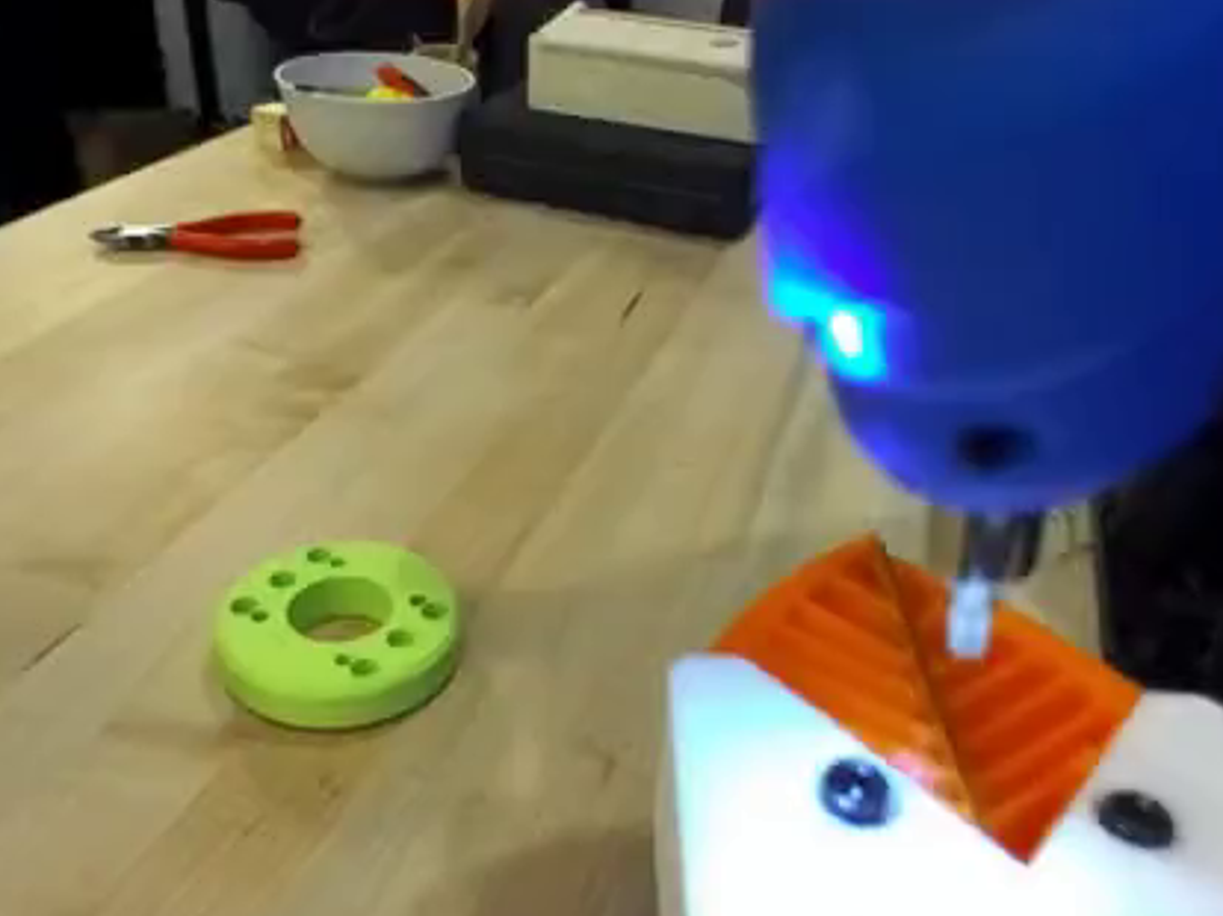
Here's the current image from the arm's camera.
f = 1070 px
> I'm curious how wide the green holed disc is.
8.5 centimetres
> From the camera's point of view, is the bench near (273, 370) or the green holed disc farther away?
the bench
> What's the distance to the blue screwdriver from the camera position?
7.2 centimetres
